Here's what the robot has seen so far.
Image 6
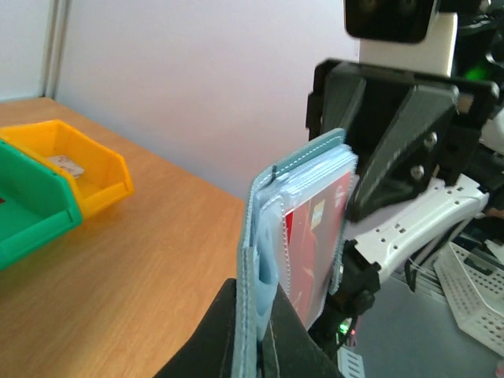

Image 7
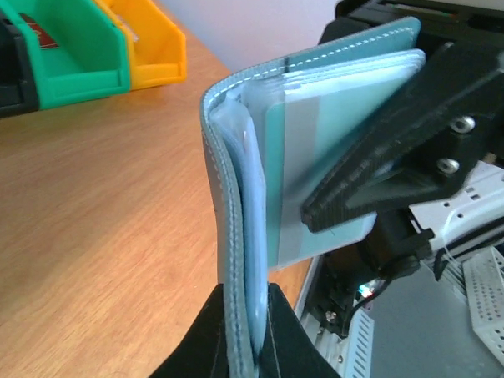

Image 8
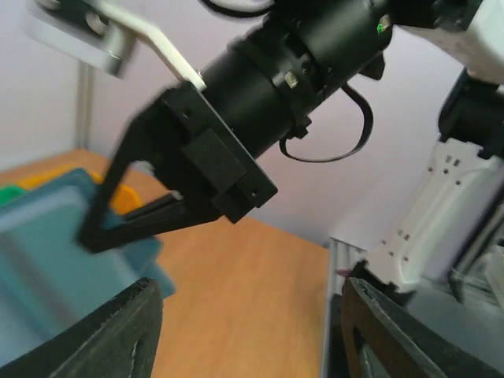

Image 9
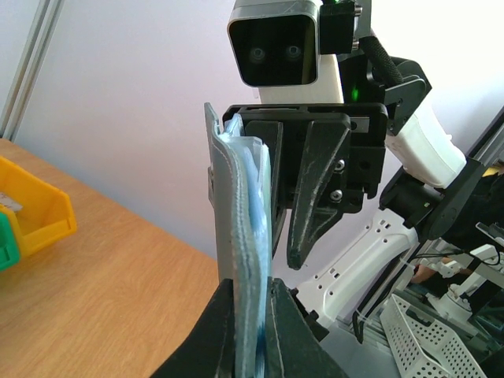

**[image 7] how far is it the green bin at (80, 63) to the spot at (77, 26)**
4.3 centimetres

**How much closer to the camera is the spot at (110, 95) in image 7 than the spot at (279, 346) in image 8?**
5.9 centimetres

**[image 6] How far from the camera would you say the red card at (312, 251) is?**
11.8 centimetres

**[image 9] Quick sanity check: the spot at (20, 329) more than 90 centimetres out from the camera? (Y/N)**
N

